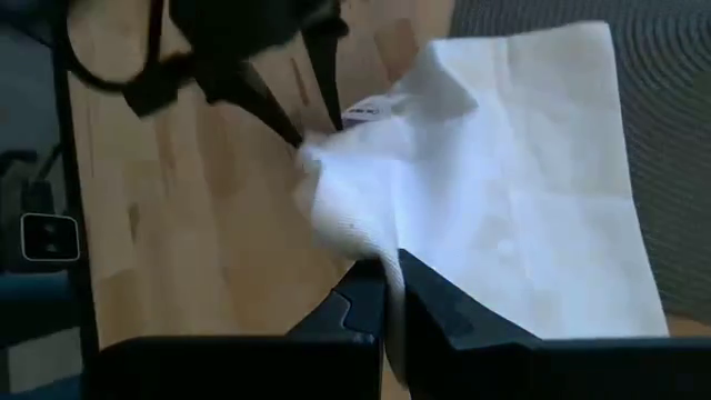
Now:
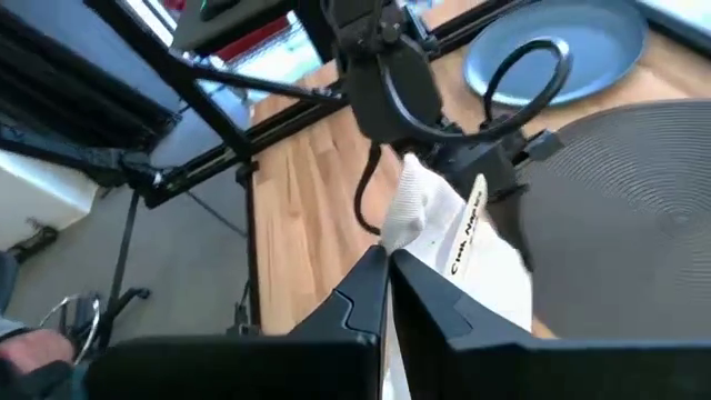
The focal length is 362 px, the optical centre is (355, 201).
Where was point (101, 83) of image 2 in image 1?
out of view
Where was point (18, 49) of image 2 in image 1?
out of view
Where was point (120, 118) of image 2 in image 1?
out of view
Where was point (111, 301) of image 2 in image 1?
out of view
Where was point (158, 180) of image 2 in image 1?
out of view
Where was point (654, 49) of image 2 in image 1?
out of view
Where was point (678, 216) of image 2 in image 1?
out of view
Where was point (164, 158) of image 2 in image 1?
out of view
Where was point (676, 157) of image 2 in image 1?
out of view
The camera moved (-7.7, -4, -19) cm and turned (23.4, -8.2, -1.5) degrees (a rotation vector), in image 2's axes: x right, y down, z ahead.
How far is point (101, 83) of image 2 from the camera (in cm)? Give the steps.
In image 1: out of view, so can't triangulate
Estimated depth ≈ 250.4 cm
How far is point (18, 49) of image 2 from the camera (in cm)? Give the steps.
In image 1: out of view, so can't triangulate
Estimated depth ≈ 215.0 cm
